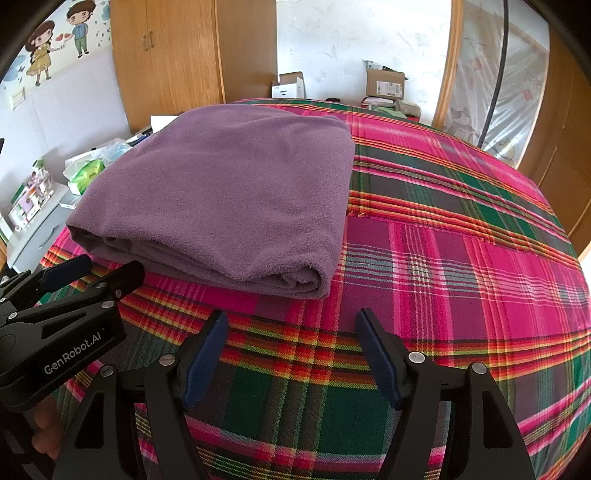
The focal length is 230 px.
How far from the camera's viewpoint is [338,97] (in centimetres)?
108.4

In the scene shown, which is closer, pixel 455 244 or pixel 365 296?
pixel 365 296

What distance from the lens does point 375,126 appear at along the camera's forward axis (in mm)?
313

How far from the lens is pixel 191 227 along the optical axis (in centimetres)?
11.3

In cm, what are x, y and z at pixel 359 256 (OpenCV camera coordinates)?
(4.3, 0.2, 14.7)

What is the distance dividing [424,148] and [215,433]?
0.386 meters

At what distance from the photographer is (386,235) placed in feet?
0.523

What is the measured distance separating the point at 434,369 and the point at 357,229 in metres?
0.117

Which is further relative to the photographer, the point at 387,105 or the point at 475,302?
the point at 387,105

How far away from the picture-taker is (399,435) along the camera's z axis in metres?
0.042

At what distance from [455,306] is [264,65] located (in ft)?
4.411

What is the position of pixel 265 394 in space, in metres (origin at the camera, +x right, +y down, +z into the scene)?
(-0.014, 0.069, 0.095)

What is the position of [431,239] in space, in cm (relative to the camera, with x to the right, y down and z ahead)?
(10.9, -1.0, 15.7)

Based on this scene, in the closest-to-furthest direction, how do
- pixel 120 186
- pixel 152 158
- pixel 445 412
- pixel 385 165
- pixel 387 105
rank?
pixel 445 412
pixel 120 186
pixel 152 158
pixel 385 165
pixel 387 105

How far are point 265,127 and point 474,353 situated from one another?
23.6cm

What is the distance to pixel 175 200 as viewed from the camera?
0.405 feet

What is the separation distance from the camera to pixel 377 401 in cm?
9.1

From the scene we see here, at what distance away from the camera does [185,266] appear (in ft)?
0.390

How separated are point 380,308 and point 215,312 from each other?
90mm

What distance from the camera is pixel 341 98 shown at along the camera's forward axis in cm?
107.9

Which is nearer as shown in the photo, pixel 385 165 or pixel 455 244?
pixel 455 244

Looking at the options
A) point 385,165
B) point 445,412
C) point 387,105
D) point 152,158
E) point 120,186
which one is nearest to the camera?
point 445,412

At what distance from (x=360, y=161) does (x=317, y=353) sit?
20.3 cm
